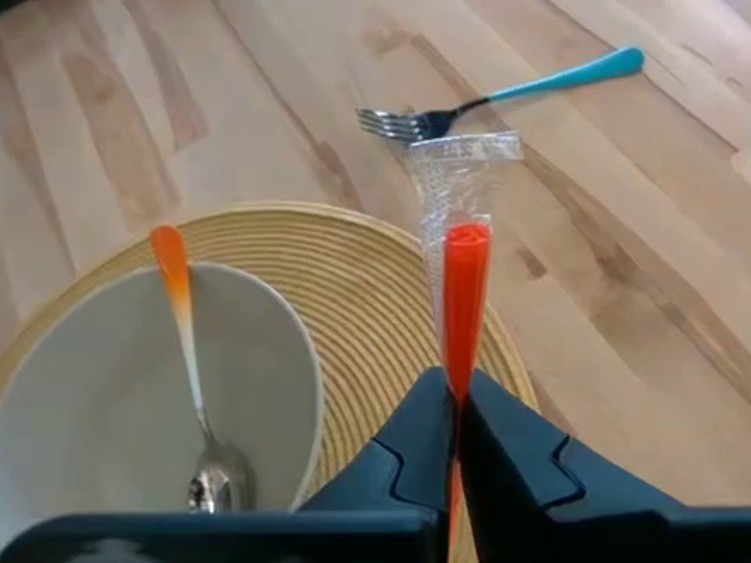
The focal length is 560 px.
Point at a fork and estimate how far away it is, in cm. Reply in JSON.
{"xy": [420, 127], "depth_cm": 38.6}
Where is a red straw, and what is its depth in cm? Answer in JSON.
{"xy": [470, 236], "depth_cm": 9.2}
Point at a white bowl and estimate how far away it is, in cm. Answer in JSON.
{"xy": [94, 441], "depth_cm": 30.5}
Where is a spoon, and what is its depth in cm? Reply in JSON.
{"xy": [219, 488], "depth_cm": 28.6}
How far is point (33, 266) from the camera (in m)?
0.392
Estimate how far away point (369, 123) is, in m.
0.397
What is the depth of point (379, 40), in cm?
43.3
